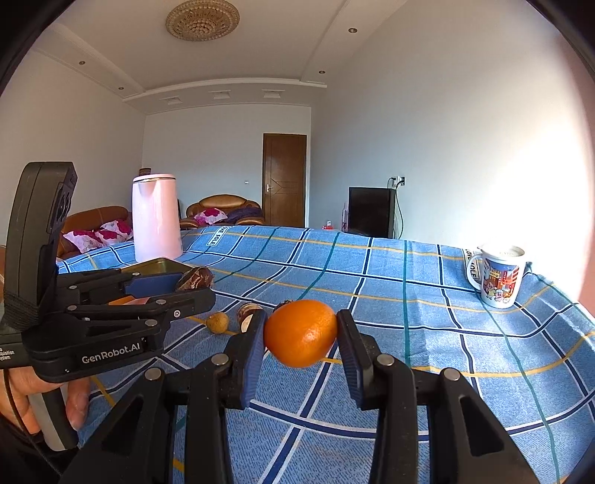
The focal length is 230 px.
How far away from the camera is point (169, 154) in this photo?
3672mm

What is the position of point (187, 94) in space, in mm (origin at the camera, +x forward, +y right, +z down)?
(2957, -2016, -2893)

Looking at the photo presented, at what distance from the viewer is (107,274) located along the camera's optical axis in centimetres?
14.2

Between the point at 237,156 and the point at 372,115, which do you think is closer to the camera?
the point at 372,115

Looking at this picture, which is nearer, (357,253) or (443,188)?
(357,253)

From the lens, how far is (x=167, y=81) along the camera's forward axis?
2.416 m

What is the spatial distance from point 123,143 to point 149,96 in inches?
38.40

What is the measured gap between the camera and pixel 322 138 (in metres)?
3.494

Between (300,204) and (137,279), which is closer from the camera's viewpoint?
(137,279)

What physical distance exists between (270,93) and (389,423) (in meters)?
4.505

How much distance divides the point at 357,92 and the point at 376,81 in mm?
461

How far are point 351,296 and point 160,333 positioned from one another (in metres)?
0.291

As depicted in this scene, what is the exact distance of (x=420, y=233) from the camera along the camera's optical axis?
146.7cm

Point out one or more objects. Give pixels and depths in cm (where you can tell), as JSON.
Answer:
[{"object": "brown-and-white round fruit", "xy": [248, 313]}, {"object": "bright orange round citrus", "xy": [300, 333], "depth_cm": 10.0}]

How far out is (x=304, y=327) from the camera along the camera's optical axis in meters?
0.102

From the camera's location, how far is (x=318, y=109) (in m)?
3.555

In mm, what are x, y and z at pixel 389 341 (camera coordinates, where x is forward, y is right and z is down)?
(227, 98, 94)

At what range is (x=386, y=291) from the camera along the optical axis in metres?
0.359
